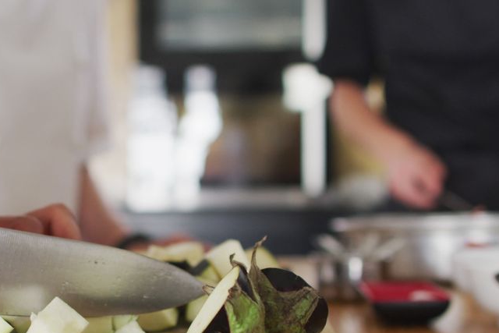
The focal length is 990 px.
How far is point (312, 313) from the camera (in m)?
0.71
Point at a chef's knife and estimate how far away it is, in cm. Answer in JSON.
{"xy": [10, 268], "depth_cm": 76.0}
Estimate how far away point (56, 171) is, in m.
1.44
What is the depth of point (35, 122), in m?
1.41
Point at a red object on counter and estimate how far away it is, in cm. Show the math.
Position in the image: (405, 300)
Endpoints: (360, 292), (447, 306)
Size in pixels = √((447 - 360)² + (306 - 292)²) = 88 px
Physical size ≈ 8.9 cm
Depth = focal length × physical size / size in pixels = 990 × 8.9 / 88 = 100.1 cm
